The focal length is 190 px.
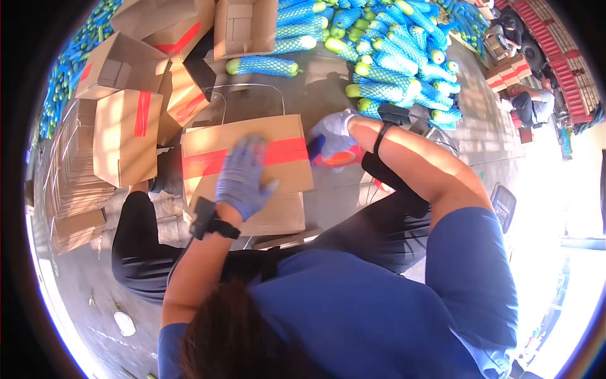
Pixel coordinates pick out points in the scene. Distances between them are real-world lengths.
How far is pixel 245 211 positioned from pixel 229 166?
3.71 inches

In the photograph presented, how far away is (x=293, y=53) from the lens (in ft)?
2.36

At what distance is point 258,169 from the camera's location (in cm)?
36.8

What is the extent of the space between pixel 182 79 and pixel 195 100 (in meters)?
0.10

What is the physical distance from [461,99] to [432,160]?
3.934 ft

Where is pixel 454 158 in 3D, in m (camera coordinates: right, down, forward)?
(0.227, -0.058, 0.266)

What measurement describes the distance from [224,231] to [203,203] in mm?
63

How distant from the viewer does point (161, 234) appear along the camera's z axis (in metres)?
0.59

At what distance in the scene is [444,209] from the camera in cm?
24.8

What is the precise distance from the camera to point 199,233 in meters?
0.27

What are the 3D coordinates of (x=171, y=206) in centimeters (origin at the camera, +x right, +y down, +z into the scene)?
(-59.2, 5.4, 60.1)

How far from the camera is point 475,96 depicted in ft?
3.26

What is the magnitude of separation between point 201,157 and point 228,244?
0.20m

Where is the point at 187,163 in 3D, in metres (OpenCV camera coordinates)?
(-0.291, -0.065, 0.348)

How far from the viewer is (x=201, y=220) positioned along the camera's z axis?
27.3 centimetres

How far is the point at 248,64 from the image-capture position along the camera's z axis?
623 millimetres

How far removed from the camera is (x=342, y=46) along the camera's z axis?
0.71 meters
